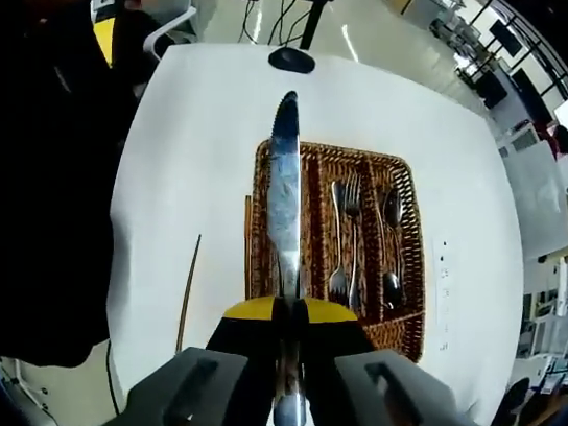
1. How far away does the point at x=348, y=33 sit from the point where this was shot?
Approximately 186.8 cm.
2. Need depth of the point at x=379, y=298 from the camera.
Approximately 26.6 cm.
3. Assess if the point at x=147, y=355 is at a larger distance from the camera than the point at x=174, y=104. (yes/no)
No.
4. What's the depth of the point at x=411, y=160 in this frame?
Approximately 39.9 cm.
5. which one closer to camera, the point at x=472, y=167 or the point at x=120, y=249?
The point at x=120, y=249.
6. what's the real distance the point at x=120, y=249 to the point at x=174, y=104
Approximately 26.5 cm.
